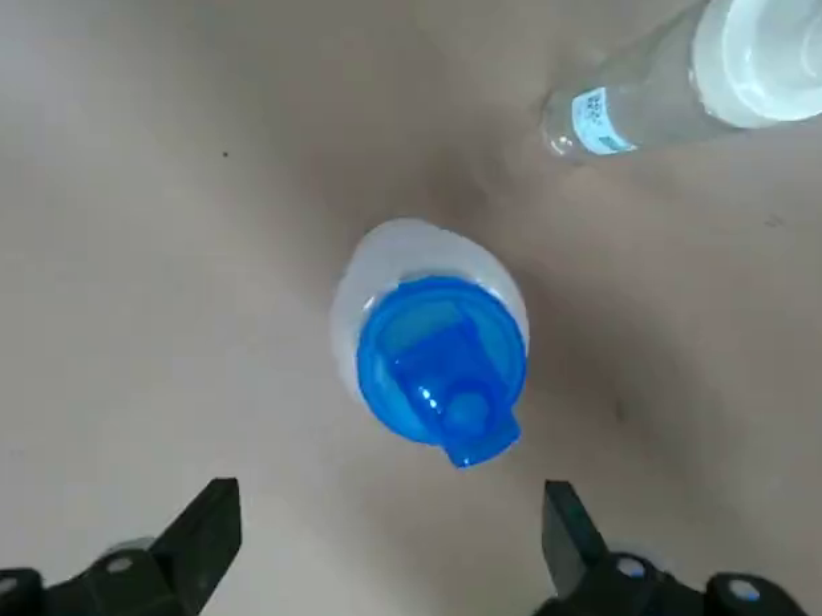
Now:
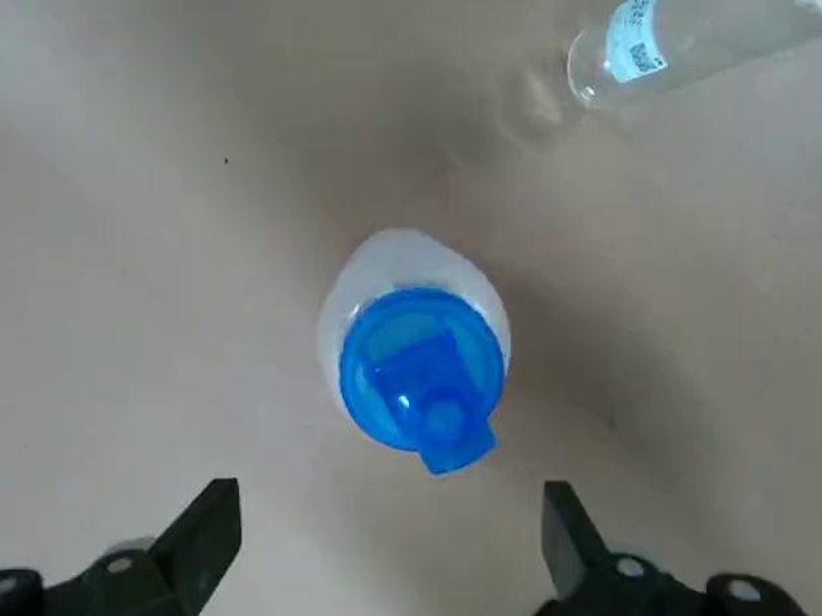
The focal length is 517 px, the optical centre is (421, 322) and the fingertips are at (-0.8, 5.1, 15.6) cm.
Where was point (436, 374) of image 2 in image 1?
[458, 365]
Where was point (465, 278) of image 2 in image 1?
[481, 265]
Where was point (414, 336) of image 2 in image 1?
[434, 325]
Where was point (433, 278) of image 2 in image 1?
[449, 266]
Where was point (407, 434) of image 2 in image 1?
[429, 428]
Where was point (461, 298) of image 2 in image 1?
[479, 285]
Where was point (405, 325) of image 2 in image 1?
[424, 314]
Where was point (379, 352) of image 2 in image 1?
[397, 343]
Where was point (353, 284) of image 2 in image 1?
[366, 273]
